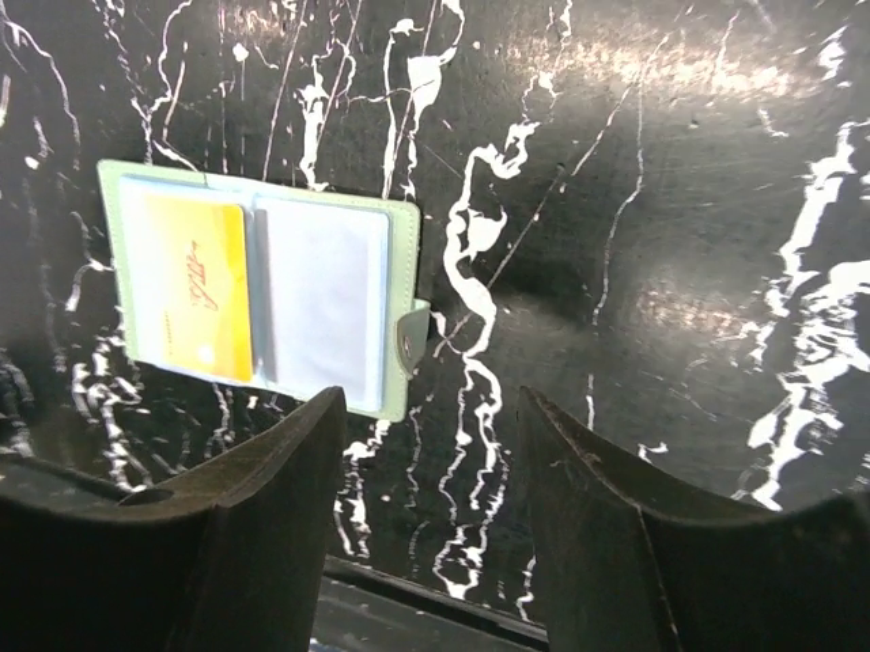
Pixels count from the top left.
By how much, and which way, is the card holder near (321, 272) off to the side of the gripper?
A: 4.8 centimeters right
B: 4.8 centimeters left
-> B
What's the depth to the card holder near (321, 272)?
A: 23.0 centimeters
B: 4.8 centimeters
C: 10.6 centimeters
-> A
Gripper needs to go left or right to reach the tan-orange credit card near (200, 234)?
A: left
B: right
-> A
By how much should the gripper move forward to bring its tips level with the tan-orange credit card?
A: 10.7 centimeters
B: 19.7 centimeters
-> A
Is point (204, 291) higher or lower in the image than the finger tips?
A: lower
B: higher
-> B
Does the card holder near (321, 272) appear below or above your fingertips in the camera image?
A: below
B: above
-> B
